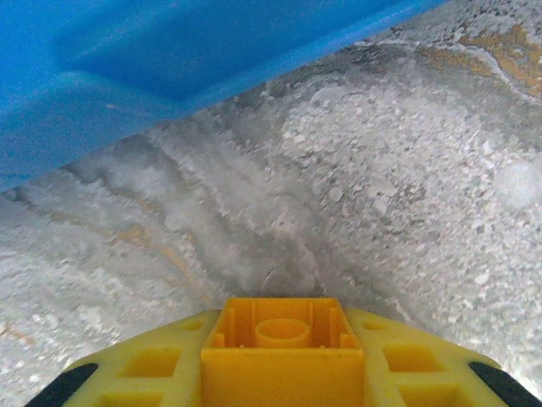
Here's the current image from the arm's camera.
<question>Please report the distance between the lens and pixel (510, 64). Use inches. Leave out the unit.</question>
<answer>3.4</answer>
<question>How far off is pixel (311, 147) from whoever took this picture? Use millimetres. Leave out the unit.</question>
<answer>96</answer>
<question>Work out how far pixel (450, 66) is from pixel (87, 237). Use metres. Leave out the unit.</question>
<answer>0.122</answer>
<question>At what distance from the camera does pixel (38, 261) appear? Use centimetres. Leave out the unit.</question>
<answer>11.6</answer>
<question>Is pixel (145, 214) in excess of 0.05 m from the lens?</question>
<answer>yes</answer>
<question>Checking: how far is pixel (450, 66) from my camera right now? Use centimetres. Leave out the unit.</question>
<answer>8.8</answer>
